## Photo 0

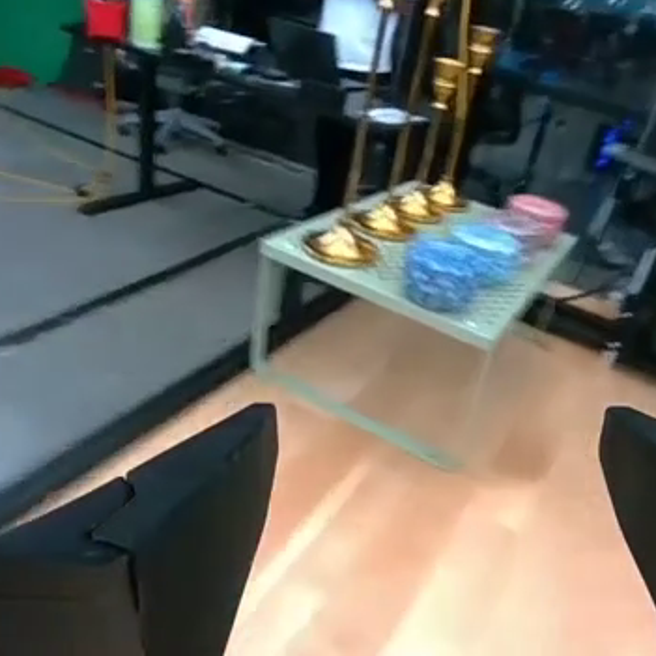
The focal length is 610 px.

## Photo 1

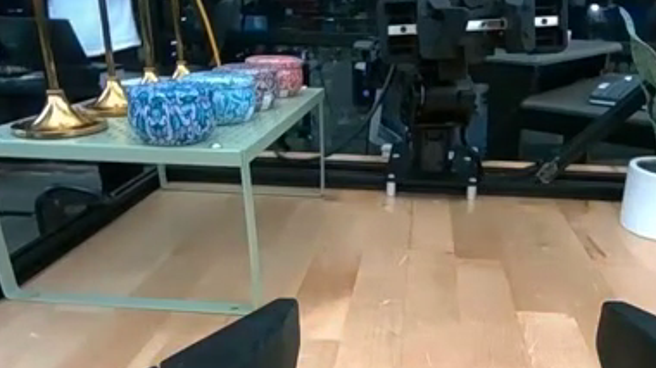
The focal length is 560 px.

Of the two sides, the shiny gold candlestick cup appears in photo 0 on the right.
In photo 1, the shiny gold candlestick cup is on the left.
